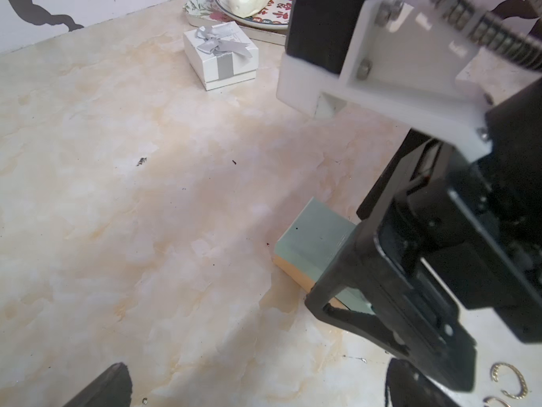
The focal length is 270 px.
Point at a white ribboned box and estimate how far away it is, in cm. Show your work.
Location: (222, 68)
Endpoints: (215, 25), (230, 83)
Apparent span = sqrt((230 - 215)^2 + (83 - 25)^2) = 60 px
Real span: about 7.4 cm
Depth = focal length * real span / apparent span = 270 * 7.4 / 60 = 33.3 cm
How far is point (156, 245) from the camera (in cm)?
23.4
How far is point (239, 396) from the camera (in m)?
0.18
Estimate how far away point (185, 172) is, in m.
0.28
